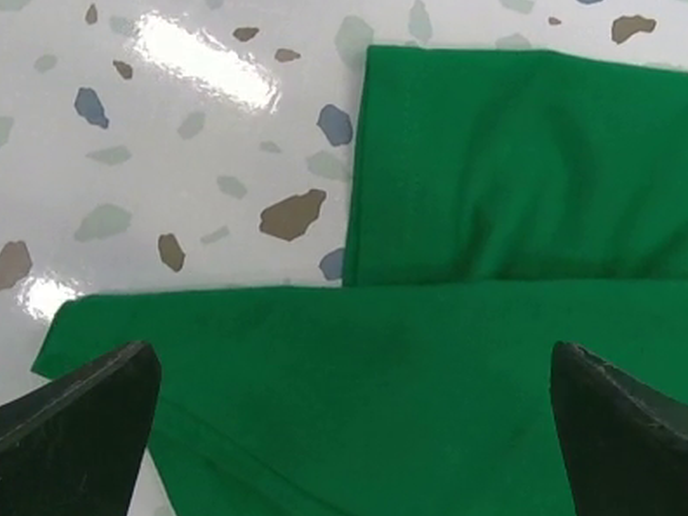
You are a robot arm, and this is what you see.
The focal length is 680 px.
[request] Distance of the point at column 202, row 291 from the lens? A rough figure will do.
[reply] about 25 centimetres
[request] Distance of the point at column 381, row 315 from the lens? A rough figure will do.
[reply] about 24 centimetres
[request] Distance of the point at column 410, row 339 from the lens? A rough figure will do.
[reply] about 24 centimetres
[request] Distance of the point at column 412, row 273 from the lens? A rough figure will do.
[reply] about 25 centimetres
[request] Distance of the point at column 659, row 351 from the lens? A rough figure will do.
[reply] about 24 centimetres
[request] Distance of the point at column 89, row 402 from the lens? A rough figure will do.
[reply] about 12 centimetres
